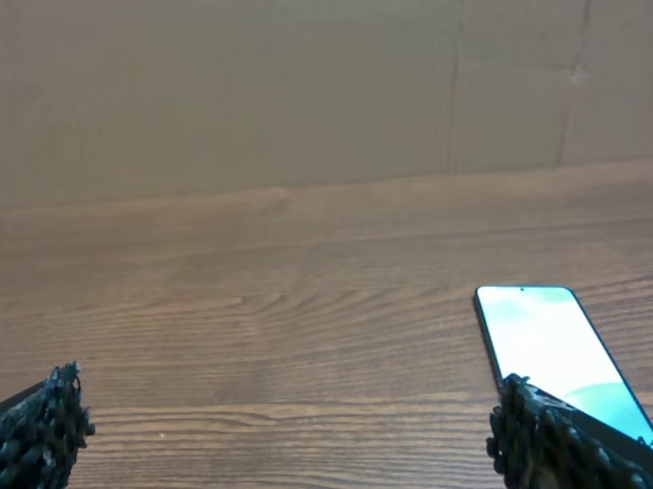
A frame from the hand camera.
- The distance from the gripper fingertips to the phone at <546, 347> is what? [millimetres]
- Close to 273 mm.
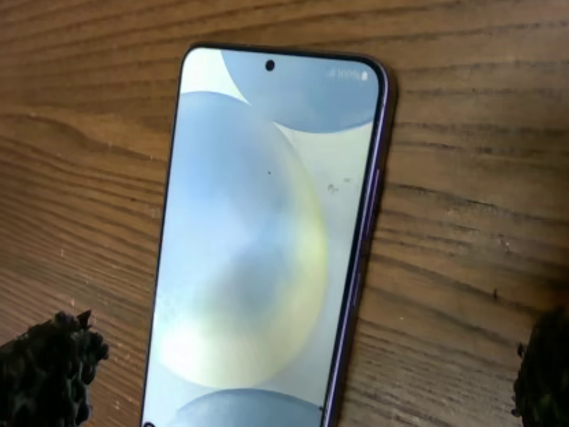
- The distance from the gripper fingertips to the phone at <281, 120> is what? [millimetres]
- Close to 64 mm.
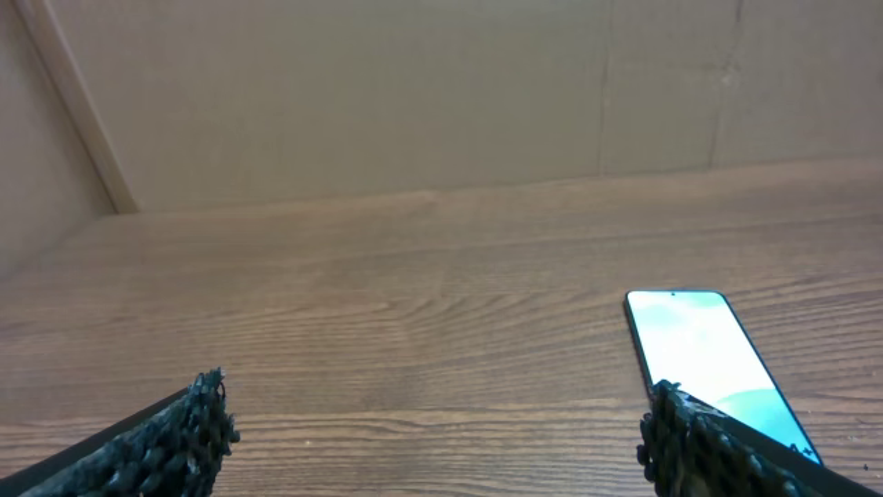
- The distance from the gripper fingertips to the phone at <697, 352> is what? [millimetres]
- Close to 273 mm.
